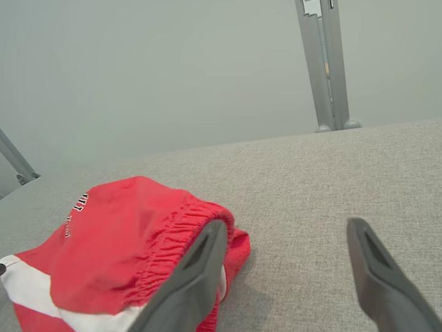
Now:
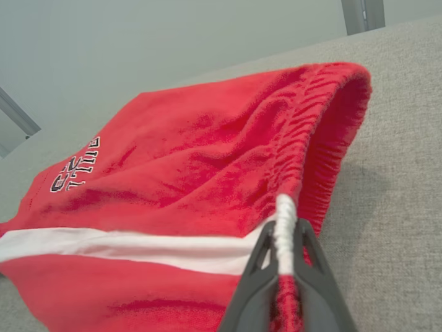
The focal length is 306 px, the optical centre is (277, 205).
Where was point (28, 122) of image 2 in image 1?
[22, 162]
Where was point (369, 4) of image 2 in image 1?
[336, 97]
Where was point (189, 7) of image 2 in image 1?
[184, 84]
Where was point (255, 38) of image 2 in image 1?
[239, 114]
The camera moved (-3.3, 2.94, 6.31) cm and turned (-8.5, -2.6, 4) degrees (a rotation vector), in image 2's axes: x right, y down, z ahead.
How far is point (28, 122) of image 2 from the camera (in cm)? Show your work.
In image 1: (22, 162)
Lens distortion: too large to triangulate
Depth ~ 93.2 cm
